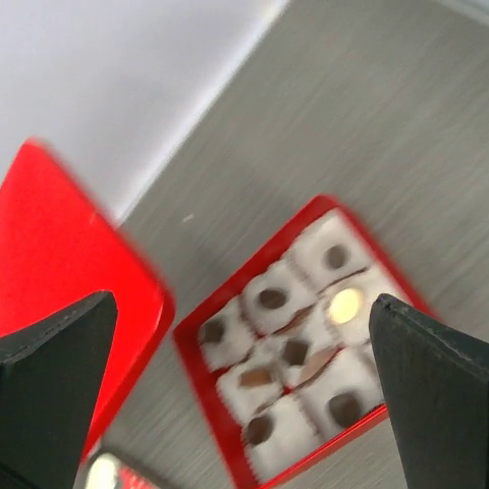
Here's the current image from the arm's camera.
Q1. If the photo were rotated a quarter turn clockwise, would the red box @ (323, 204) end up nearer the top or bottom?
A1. Bottom

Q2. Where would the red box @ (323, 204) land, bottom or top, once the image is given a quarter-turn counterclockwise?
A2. Top

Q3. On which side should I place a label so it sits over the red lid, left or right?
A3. Left

